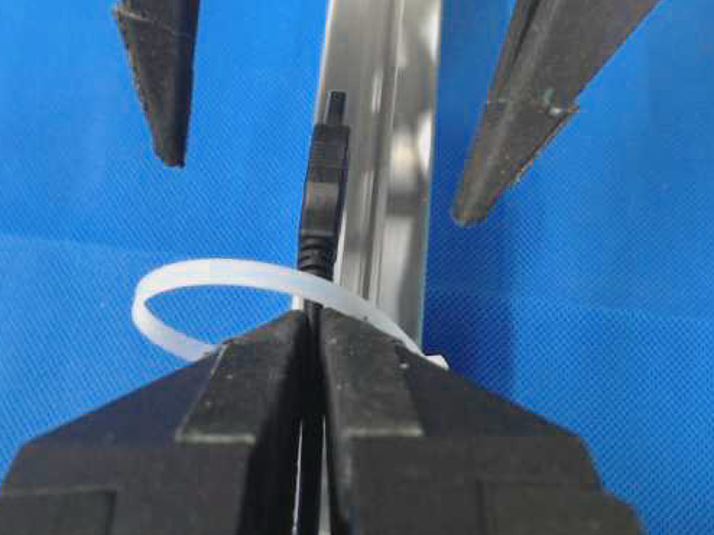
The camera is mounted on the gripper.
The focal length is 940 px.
### Range to the plug at pixel (321,203)? Report lengths in cm. A rough figure will do. Use a full sentence.
Looking through the camera, the plug at pixel (321,203) is about 15 cm away.

### How much distance lies between the point at (369,36) and the plug at pixel (321,203), point to point? Report lengths in cm. A rough figure will do. Use a full sentence.
The distance of the point at (369,36) from the plug at pixel (321,203) is about 10 cm.

### Depth of the point at (356,448) from the viewer? Report lengths in cm. A rough figure will do. Use a full sentence.
The estimated depth of the point at (356,448) from the camera is 9 cm.

